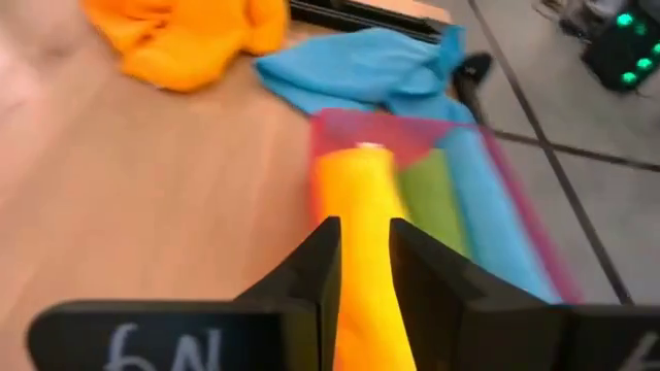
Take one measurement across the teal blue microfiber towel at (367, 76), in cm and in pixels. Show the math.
Real size: about 24.5 cm
Edge pixels: (261, 79), (451, 74)
Size in pixels = sqrt((451 - 261)^2 + (79 - 74)^2) = 190 px
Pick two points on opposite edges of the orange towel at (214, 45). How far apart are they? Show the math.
Real size: about 19.7 cm
Edge pixels: (113, 45), (281, 45)
Size in pixels = 281 - 113 = 168 px
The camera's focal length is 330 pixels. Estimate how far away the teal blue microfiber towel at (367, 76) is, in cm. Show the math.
Depth = focal length * real size / size in pixels = 330 * 24.5 / 190 = 42.6 cm
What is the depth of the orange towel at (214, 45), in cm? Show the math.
Depth = focal length * real size / size in pixels = 330 * 19.7 / 168 = 38.7 cm
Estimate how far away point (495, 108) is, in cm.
215.6
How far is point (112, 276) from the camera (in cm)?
23.9
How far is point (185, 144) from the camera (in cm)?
32.7
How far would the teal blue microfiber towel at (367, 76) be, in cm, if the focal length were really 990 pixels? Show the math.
Depth = focal length * real size / size in pixels = 990 * 24.5 / 190 = 127.7 cm
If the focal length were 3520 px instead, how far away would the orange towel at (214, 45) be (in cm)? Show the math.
Depth = focal length * real size / size in pixels = 3520 * 19.7 / 168 = 412.8 cm
